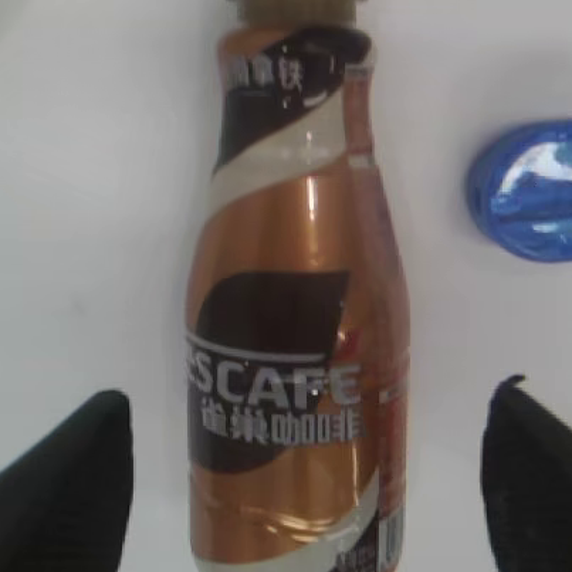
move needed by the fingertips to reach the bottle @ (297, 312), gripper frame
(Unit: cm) Left: 0.2 cm; up: 0.6 cm; forward: 3.7 cm
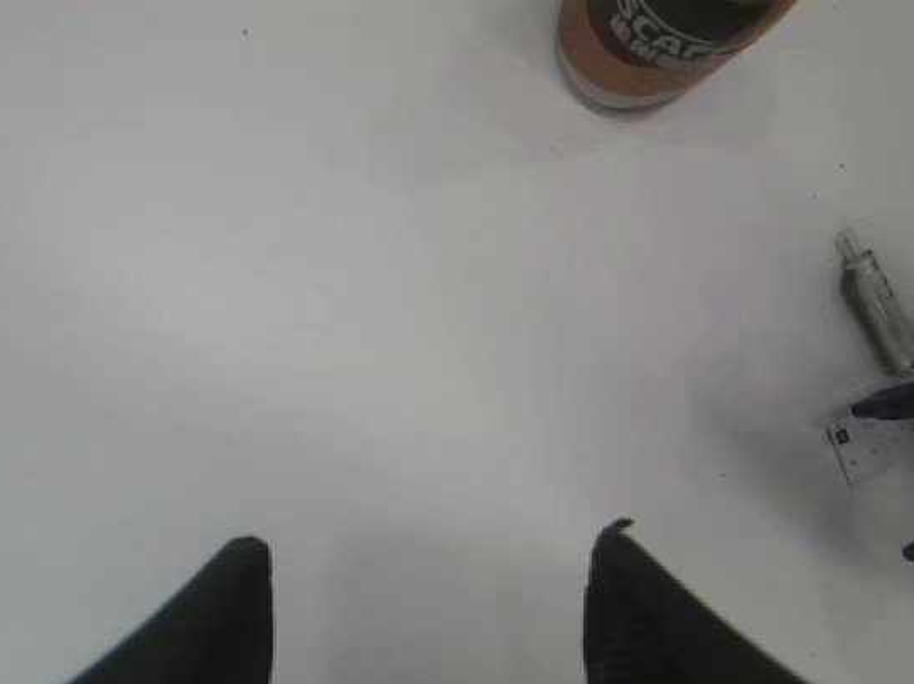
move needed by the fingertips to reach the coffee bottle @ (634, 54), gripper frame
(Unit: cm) Right: 6.6 cm; up: 7.3 cm; forward: 18.5 cm
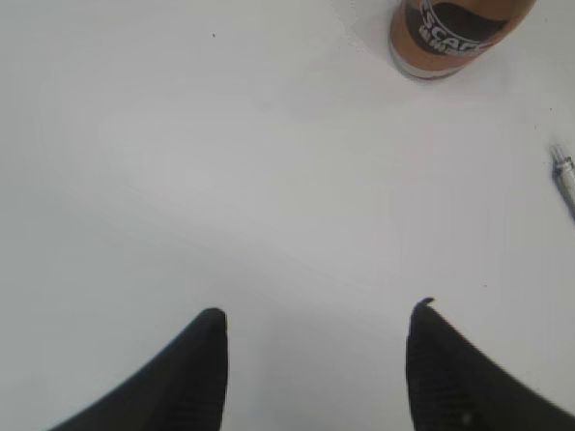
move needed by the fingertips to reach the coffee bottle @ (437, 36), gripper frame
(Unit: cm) Right: 6.6 cm; up: 7.1 cm; forward: 17.6 cm
